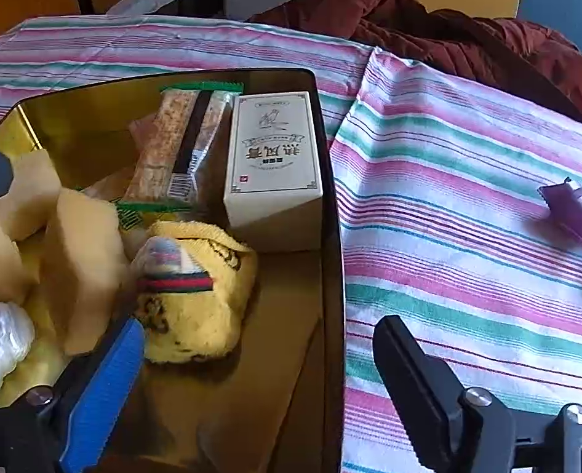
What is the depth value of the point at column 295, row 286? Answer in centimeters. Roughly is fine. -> about 22 cm
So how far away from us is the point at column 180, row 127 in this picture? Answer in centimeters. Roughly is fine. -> about 23 cm
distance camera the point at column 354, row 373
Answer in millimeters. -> about 186 mm
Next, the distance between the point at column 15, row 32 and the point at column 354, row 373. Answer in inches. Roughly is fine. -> about 32 in
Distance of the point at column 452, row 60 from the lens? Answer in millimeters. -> about 431 mm
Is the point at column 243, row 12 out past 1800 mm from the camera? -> no
